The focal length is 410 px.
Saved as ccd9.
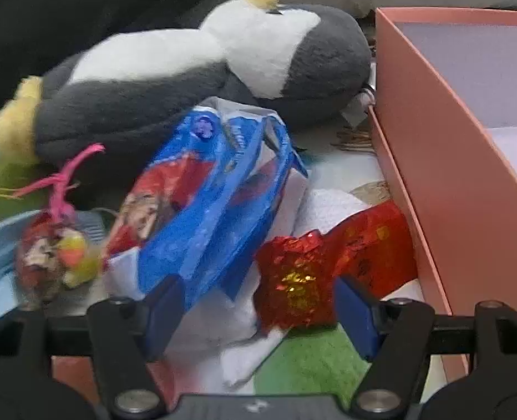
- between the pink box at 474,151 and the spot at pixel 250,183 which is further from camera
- the spot at pixel 250,183
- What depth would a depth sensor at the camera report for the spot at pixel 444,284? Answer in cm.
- 20.2 cm
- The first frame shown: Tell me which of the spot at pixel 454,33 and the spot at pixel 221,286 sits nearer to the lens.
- the spot at pixel 221,286
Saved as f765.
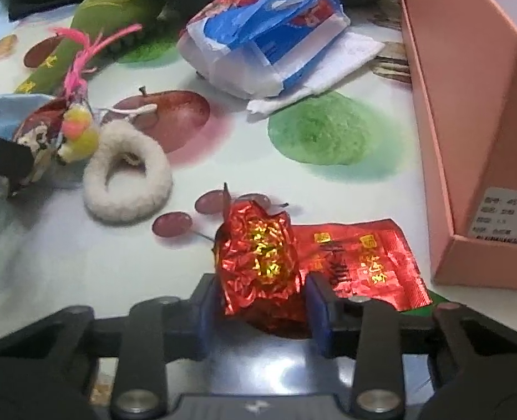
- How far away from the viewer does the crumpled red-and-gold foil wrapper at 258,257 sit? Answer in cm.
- 14.9 cm
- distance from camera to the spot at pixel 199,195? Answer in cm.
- 23.2 cm
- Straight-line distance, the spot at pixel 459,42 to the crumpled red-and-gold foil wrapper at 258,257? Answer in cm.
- 13.5 cm
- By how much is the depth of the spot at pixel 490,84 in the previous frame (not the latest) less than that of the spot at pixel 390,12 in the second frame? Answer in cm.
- 10.1 cm
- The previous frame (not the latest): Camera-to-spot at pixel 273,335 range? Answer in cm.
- 22.4 cm
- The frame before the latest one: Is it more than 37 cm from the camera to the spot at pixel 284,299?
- no
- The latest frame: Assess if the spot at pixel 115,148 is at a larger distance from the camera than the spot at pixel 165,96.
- no
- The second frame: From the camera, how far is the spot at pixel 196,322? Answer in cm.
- 9.7 cm
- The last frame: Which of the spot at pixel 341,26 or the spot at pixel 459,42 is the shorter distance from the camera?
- the spot at pixel 459,42
